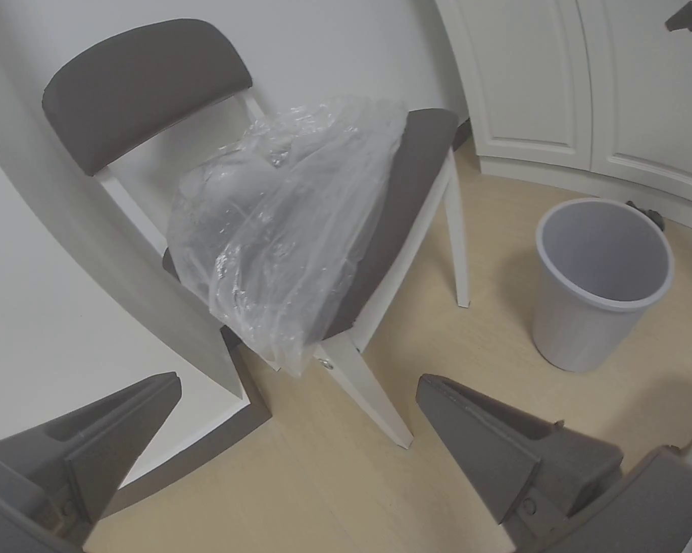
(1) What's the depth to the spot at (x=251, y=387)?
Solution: The picture puts the spot at (x=251, y=387) at a depth of 59.7 cm.
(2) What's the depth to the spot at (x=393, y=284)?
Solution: The picture puts the spot at (x=393, y=284) at a depth of 25.3 cm.
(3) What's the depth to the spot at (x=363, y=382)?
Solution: The picture puts the spot at (x=363, y=382) at a depth of 24.7 cm.
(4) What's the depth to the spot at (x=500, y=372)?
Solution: The picture puts the spot at (x=500, y=372) at a depth of 47.7 cm.
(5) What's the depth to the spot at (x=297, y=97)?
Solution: The picture puts the spot at (x=297, y=97) at a depth of 60.5 cm.
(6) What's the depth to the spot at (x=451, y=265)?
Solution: The picture puts the spot at (x=451, y=265) at a depth of 70.7 cm.
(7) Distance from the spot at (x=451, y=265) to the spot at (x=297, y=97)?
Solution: Measured point to point, the spot at (x=297, y=97) and the spot at (x=451, y=265) are 62.3 cm apart.
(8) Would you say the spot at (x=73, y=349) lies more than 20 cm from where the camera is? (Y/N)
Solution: Y.
